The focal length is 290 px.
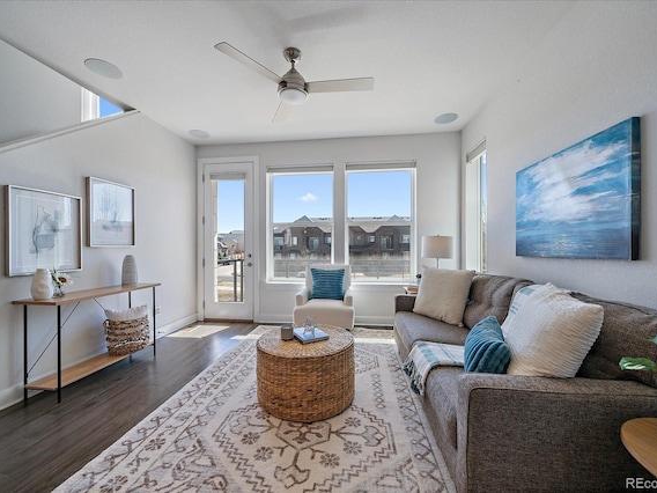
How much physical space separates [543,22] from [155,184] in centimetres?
410

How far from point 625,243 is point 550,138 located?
979 millimetres

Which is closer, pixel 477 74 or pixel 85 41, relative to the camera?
pixel 85 41

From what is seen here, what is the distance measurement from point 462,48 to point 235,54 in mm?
1696

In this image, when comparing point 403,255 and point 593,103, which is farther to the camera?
point 403,255

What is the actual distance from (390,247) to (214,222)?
2712mm

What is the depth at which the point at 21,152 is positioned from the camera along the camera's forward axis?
224 centimetres

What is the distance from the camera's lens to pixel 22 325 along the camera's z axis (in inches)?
87.8

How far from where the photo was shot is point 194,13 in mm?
1907

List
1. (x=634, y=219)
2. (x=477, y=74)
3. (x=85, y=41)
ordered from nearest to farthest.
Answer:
1. (x=634, y=219)
2. (x=85, y=41)
3. (x=477, y=74)

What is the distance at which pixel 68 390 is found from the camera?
234cm

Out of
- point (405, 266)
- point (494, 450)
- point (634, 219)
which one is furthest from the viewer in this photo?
point (405, 266)

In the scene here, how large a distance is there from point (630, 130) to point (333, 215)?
317 cm

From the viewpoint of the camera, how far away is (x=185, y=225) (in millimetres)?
4243

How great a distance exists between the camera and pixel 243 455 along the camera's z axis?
5.19 feet

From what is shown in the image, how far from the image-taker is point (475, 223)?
12.4ft

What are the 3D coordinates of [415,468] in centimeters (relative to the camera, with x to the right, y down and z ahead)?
(45, 116, 149)

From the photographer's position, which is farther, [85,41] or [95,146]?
[95,146]

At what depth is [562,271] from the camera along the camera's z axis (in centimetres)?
194

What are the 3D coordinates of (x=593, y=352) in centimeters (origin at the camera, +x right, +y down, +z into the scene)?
(123, 49, 132)

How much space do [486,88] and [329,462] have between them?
337 cm

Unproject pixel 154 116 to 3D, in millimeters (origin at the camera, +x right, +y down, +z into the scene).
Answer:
(-2081, -1553, 3450)

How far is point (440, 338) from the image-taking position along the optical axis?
2177mm
